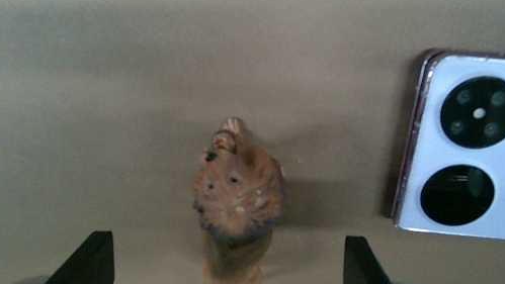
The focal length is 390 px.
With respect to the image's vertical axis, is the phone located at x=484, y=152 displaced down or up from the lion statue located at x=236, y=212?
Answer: Up.
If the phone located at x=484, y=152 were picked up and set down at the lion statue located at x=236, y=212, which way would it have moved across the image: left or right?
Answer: Left.
